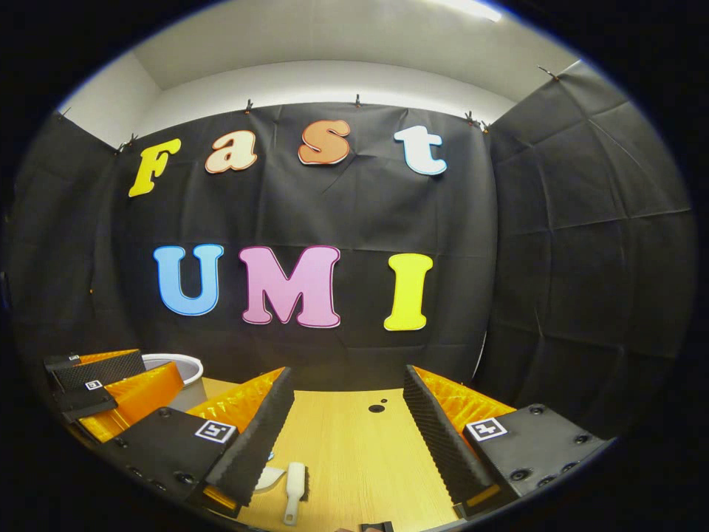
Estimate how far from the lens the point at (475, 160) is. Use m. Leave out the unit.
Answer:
0.67
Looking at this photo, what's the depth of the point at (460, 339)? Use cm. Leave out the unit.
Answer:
70
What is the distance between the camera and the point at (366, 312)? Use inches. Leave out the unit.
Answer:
27
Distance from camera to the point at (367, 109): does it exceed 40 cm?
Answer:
yes
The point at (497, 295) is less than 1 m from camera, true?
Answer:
yes
